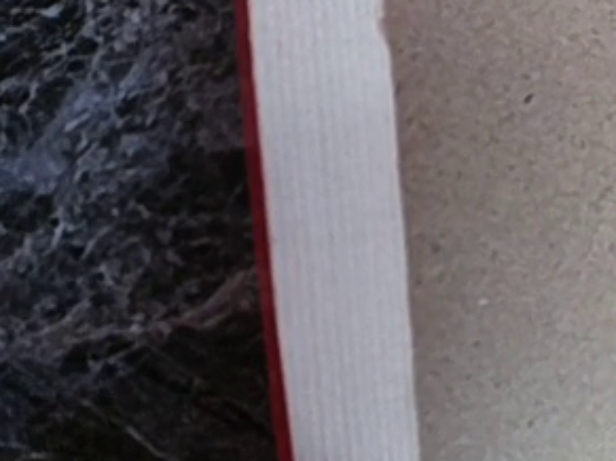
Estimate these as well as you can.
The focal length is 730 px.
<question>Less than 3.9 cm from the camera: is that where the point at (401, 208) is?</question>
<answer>no</answer>
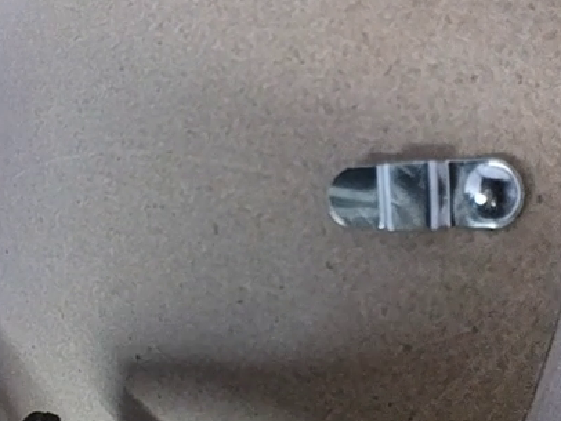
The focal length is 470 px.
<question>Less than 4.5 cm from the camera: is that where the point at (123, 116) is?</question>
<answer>no</answer>
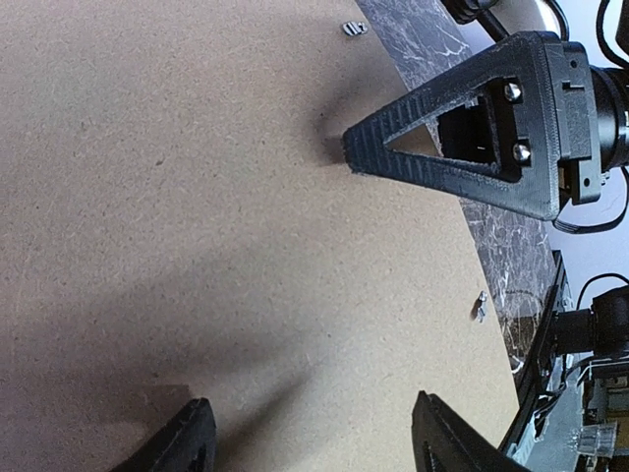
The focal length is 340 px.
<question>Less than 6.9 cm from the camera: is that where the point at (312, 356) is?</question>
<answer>no</answer>
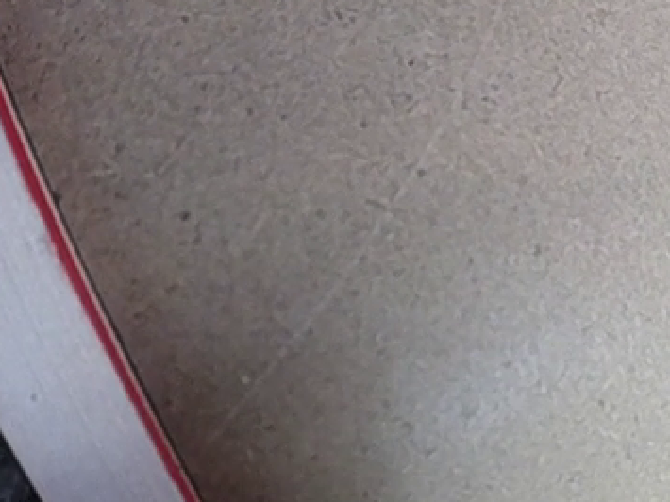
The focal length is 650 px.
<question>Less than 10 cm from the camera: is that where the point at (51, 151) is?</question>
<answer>yes</answer>
